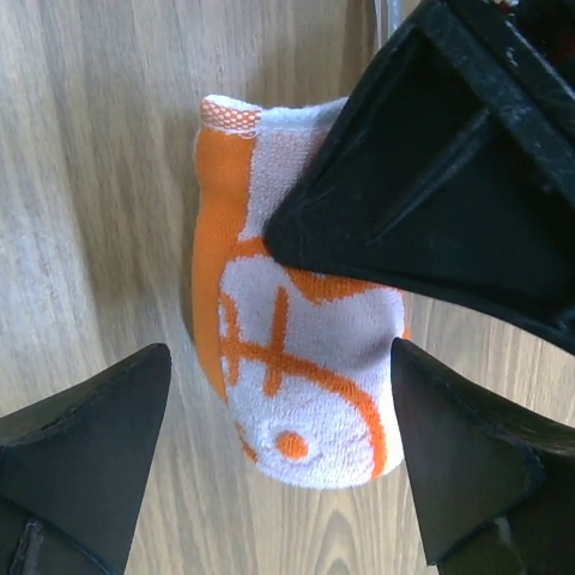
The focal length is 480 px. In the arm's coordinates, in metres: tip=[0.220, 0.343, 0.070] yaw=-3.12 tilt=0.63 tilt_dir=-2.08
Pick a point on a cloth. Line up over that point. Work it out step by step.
Cloth: pixel (291, 342)
Going straight down, the gripper lands at: (279, 352)
Offset right in the image ≈ 0.004 m
Offset up in the image ≈ 0.004 m
Image right, in the arm's axes = (cos(yaw), sin(yaw)) = (cos(-3.12), sin(-3.12)) = (-1.000, -0.022)
Image up, in the arm's axes = (-sin(yaw), cos(yaw)) = (0.022, -1.000)
Move = offset right * image right + offset up * image up = 0.004 * (-1.000, -0.022) + 0.004 * (0.022, -1.000) = (-0.004, -0.004) m
New position = tip + move = (0.220, 0.343) + (-0.004, -0.004) = (0.216, 0.339) m
Distance to move = sqrt((-0.004)^2 + (-0.004)^2) = 0.006 m
Lined up before the move (within 0.02 m)? 0.006 < 0.02, so yes
